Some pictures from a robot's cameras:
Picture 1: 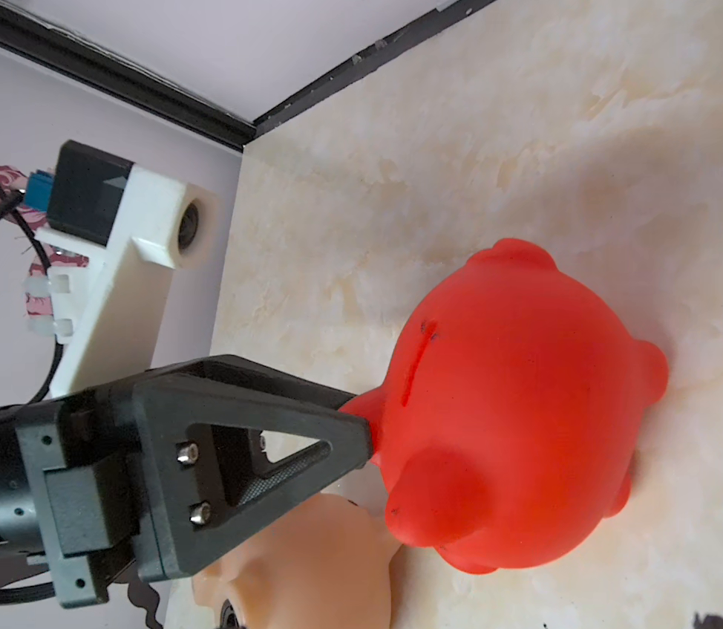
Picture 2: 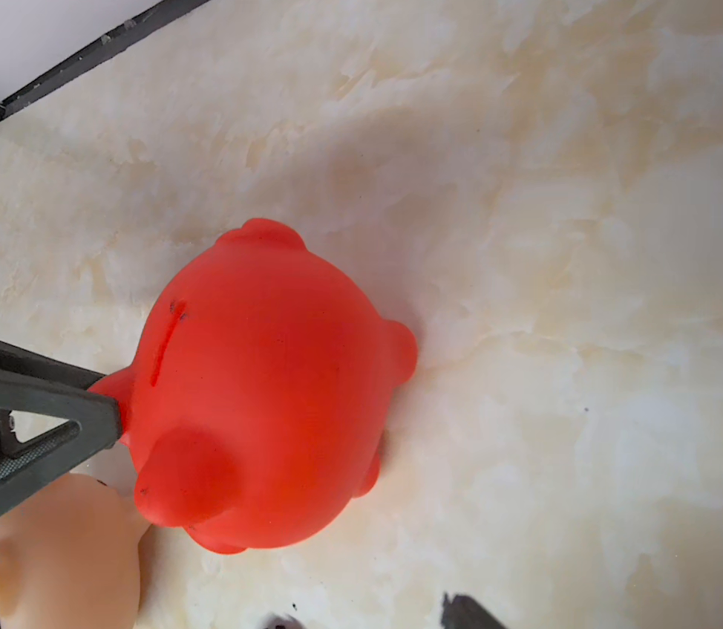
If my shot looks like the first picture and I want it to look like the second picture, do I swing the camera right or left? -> Right.
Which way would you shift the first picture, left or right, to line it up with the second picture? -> Left.
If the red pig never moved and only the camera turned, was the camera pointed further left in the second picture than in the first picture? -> No.
